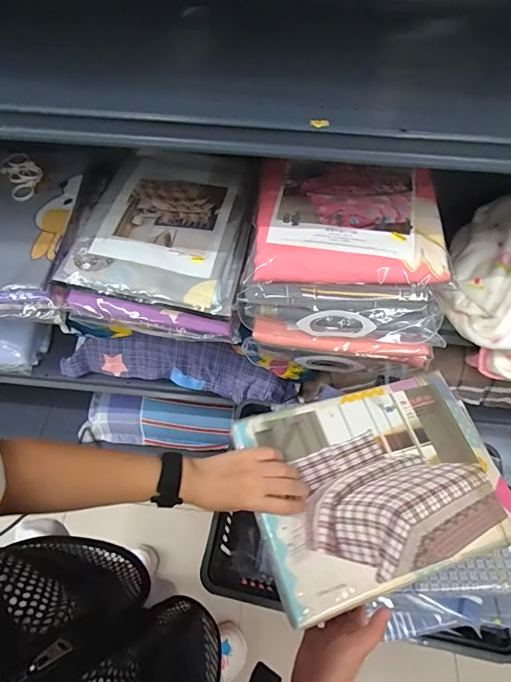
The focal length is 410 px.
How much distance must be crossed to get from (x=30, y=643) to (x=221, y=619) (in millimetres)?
1184

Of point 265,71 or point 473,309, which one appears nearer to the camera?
point 473,309

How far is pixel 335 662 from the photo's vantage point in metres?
0.400

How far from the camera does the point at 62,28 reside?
0.754m

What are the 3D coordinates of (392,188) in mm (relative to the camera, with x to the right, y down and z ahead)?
(214, -239, 656)

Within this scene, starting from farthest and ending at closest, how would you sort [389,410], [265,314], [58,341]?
[58,341]
[265,314]
[389,410]

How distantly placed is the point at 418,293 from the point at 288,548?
394 millimetres

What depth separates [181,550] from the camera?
4.270 ft

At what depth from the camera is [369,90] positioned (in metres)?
1.060

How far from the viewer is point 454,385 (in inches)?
38.76

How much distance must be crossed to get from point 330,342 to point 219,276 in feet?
0.704

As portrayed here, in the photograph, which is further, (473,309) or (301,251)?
(473,309)

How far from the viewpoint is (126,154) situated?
83.3 centimetres

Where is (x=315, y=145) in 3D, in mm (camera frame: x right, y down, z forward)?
(71, -230, 493)

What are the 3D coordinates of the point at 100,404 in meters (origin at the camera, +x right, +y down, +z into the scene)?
(-0.502, 0.205, 1.309)

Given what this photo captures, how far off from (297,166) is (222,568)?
72.0cm

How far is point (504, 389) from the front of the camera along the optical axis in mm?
965

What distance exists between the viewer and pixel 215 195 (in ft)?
2.643

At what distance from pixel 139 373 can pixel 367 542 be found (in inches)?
27.14

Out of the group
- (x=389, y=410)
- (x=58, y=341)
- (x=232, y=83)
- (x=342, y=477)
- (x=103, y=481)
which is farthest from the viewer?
(x=58, y=341)

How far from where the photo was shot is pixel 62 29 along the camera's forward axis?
2.480 ft

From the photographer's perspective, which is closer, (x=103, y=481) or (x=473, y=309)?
(x=103, y=481)

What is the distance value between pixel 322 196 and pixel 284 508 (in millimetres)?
470
